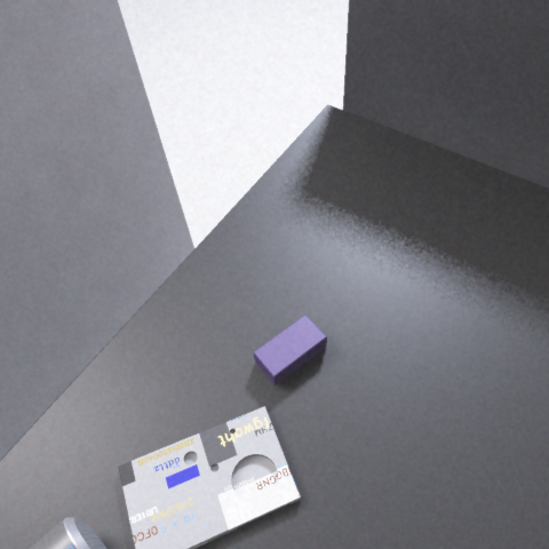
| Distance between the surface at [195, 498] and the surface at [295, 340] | 0.15 meters |
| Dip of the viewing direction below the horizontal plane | 55° |
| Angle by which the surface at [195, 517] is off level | 0° |
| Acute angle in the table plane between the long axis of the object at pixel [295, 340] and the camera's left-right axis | 37° |
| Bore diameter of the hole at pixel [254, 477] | 0.04 meters |
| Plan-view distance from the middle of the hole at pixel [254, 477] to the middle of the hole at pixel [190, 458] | 0.05 meters |
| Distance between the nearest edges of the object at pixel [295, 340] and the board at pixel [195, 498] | 0.02 meters |
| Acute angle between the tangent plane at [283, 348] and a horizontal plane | 0° |
